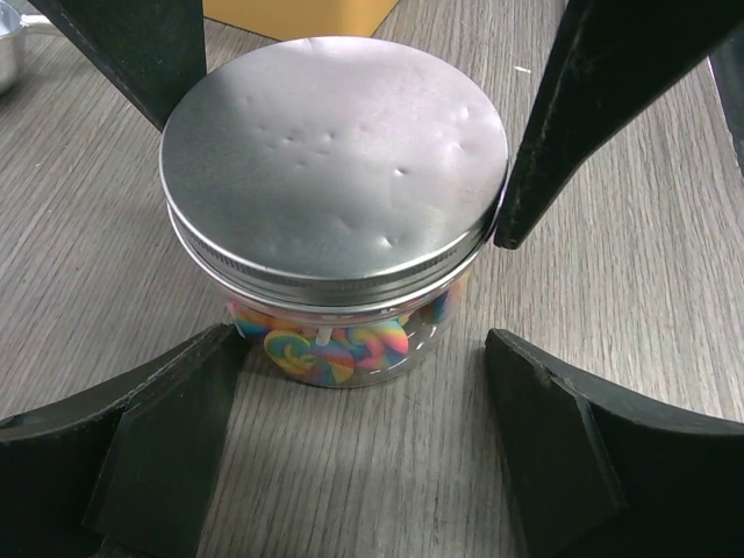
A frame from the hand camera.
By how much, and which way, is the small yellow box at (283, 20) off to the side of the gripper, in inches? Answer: 1.6 inches left
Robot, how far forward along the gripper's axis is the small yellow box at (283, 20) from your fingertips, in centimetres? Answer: 16.3 centimetres
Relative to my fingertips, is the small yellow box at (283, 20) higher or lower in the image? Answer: higher
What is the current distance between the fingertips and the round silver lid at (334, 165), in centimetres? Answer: 6.6 centimetres
